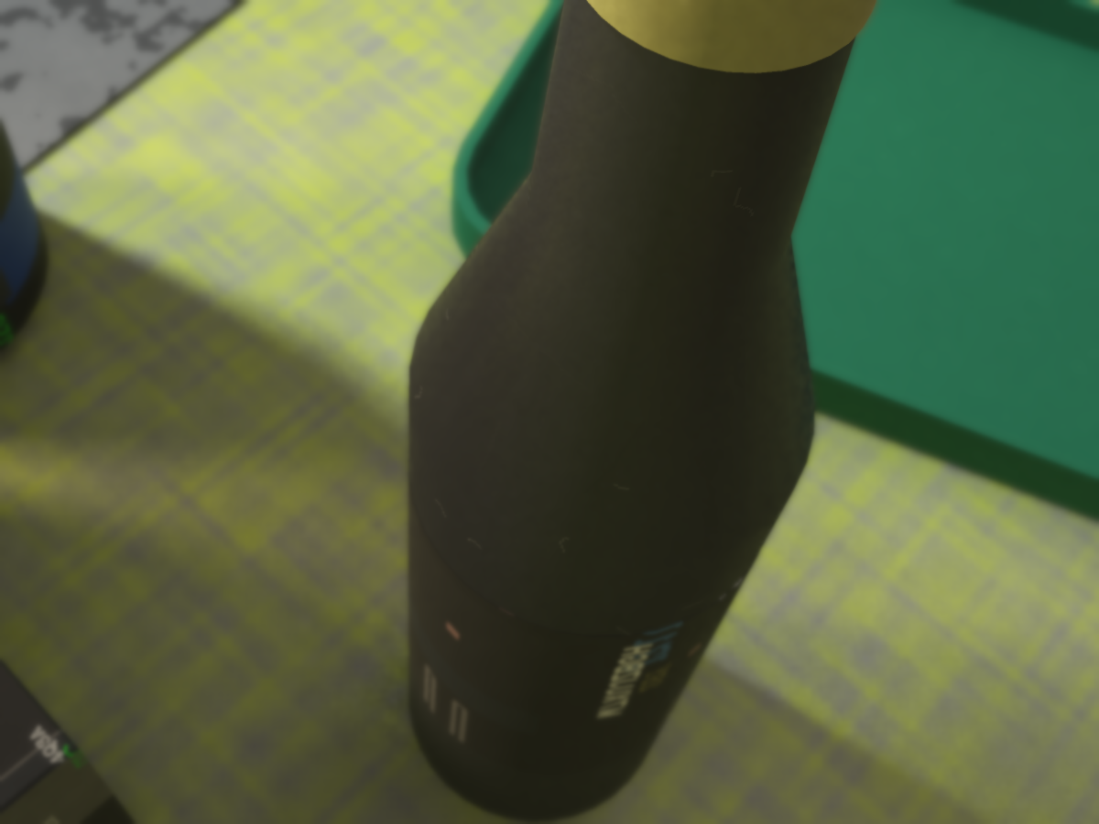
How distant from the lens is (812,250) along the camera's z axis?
0.379 meters

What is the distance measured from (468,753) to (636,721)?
0.042m

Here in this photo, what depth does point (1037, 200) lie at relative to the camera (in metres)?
0.398

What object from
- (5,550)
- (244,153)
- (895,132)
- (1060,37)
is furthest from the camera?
(1060,37)

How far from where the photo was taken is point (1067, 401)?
35.9cm

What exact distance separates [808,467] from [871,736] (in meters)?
0.074

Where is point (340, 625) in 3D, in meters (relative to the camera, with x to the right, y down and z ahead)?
(-0.051, 0.052, 0.308)

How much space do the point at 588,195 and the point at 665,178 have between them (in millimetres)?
10

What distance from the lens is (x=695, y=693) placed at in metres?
0.308

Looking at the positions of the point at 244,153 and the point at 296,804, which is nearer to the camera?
the point at 296,804

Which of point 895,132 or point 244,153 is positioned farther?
point 895,132

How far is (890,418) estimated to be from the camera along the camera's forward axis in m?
0.343

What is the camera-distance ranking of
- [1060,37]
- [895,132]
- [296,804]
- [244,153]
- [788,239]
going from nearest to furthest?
1. [788,239]
2. [296,804]
3. [244,153]
4. [895,132]
5. [1060,37]

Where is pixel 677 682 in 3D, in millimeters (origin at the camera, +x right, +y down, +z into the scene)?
(23, 49, 229)

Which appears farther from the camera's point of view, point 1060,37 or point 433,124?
point 1060,37

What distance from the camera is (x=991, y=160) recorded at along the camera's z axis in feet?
1.329

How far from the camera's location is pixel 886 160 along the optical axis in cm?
40.1

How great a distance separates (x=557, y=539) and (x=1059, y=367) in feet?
0.807

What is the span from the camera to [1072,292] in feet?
1.247

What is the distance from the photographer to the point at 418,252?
0.369m

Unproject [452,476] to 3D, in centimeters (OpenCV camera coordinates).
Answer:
(-1.3, 0.9, 17.3)

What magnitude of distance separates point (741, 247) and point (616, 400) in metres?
0.026

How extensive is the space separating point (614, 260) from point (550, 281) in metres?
0.012
